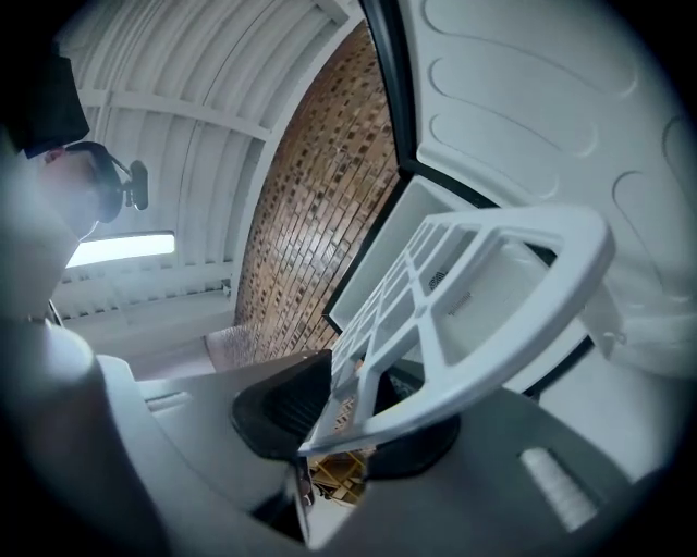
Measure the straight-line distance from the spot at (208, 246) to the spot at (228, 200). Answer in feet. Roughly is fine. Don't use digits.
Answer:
Two feet
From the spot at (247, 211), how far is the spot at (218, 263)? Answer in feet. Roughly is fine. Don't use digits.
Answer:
Three feet
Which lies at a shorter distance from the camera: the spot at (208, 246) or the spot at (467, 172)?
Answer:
The spot at (467, 172)
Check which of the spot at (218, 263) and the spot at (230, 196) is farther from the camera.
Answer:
The spot at (218, 263)
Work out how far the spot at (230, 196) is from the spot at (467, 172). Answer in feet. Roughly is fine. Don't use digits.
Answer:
Six feet
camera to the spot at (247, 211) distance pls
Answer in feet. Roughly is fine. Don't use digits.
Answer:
Four feet
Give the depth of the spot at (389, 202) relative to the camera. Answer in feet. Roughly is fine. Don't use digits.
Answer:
One foot
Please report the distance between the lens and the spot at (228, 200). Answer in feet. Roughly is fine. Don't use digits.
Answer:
Five feet
